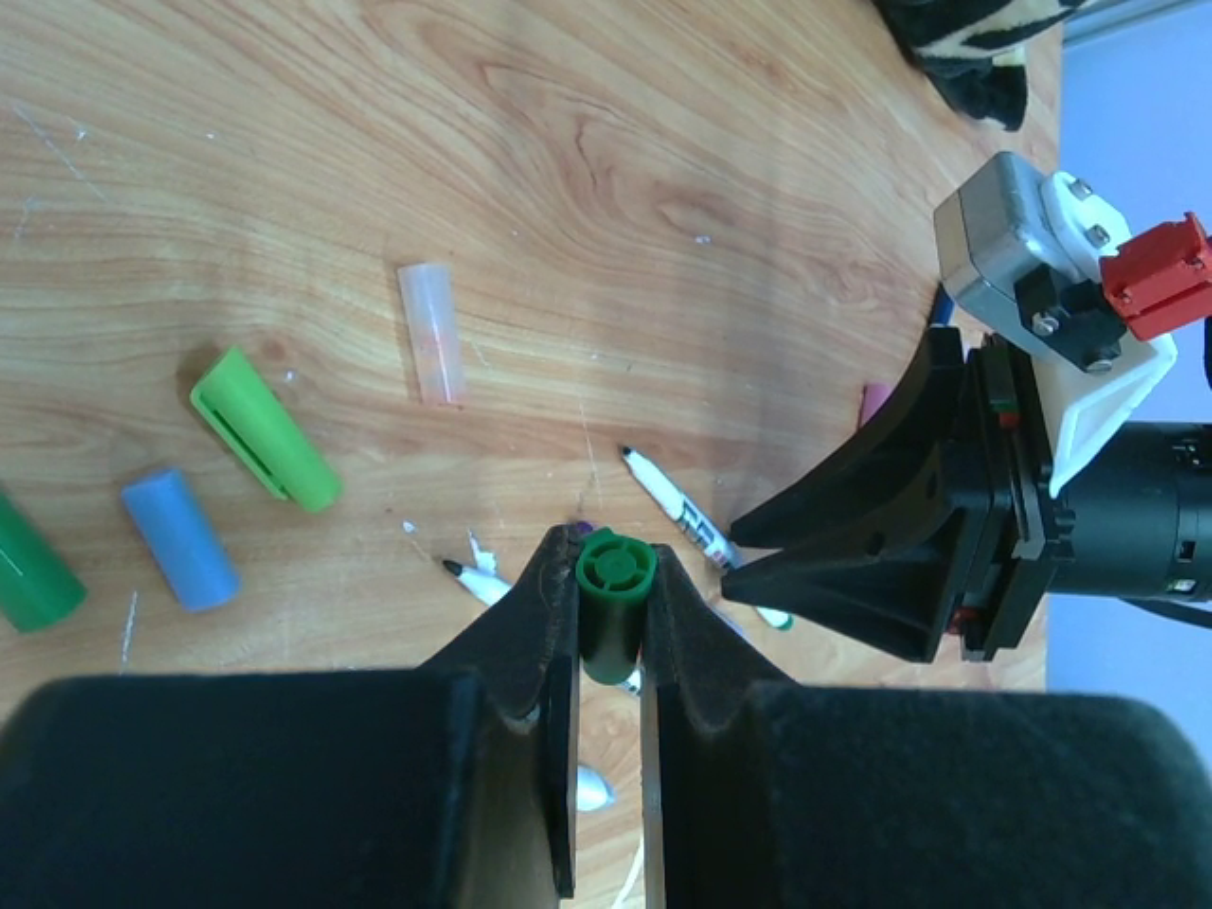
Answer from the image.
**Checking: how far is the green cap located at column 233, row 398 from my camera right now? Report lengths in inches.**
6.4 in

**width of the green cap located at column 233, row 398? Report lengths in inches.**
0.6 in

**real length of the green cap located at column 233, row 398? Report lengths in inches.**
1.6 in

